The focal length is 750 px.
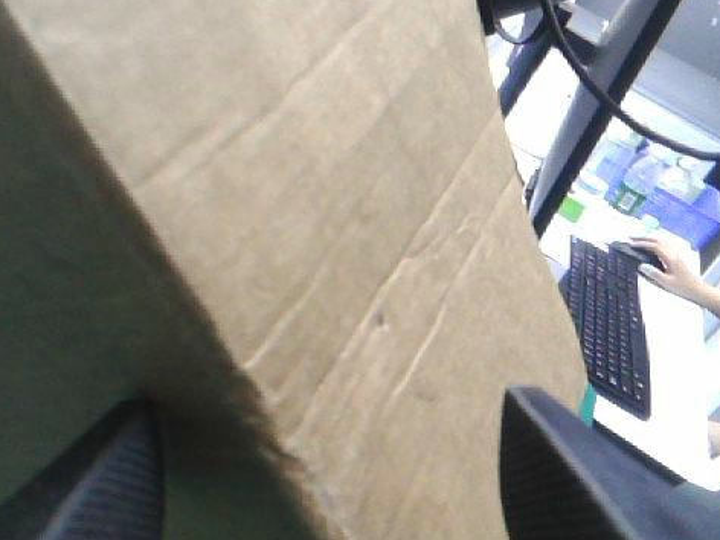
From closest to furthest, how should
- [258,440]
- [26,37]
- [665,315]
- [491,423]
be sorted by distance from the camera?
[26,37]
[258,440]
[491,423]
[665,315]

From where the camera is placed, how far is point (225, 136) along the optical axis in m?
0.117

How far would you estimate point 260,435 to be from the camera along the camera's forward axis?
0.115m

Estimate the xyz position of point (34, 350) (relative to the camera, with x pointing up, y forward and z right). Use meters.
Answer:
(-0.013, 0.118, -0.052)

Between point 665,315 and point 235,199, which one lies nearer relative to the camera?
point 235,199

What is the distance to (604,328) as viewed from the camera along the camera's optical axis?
3.160 feet

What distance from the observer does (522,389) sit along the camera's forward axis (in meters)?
0.116

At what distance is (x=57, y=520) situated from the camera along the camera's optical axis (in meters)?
0.082

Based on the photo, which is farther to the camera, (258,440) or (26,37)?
(258,440)

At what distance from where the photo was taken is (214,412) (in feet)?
0.371

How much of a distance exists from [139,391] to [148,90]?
0.150ft

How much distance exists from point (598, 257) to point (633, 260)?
90 millimetres

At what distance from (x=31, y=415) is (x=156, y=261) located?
0.165 feet

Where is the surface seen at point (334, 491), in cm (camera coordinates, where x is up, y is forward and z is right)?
(-3.7, 12.8, -0.4)

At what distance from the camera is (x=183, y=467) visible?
0.405ft

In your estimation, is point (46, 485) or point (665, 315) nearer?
point (46, 485)

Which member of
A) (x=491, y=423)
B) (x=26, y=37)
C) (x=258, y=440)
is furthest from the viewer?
(x=491, y=423)

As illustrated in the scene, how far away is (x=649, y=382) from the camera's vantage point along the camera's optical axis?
2.978ft

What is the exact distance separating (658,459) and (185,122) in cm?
79.1

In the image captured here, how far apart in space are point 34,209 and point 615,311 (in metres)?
0.993

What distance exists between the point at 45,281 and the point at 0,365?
26 millimetres

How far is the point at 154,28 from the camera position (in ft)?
0.346

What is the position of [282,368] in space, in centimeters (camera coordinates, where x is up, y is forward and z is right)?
(-1.6, 12.0, -1.2)
